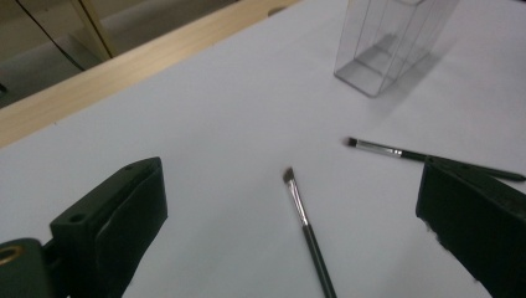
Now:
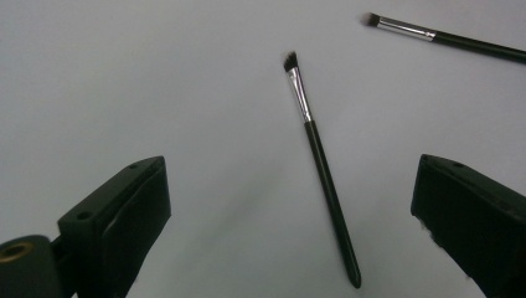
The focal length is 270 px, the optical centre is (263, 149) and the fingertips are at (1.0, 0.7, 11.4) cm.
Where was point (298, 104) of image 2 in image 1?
[296, 210]
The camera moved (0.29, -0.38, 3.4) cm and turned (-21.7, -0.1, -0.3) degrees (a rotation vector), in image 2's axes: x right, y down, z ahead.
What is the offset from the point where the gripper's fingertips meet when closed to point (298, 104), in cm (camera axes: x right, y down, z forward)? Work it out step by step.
Match in image 1: (296, 210)
Lens distortion: small
With the camera's turn undone = (296, 210) rotated by (21.7, 0.1, 0.3) degrees = (296, 107)
Parallax in y = 107 − 104 = 3 px, too small to triangulate
Estimated depth ≈ 18.4 cm
Right of the camera = (x − centre x) × depth / focal length = (298 − 263) × 18.4 / 270 = 2.4 cm
Down from the camera = (y − centre y) × depth / focal length = (104 − 149) × 18.4 / 270 = -3.1 cm
Offset = (right, down, depth) − fingertips = (2.4, -3.1, 18.4) − (1.0, 0.7, 11.4) = (1.4, -3.8, 7.0) cm
Would closing now pinch that exact spot? no
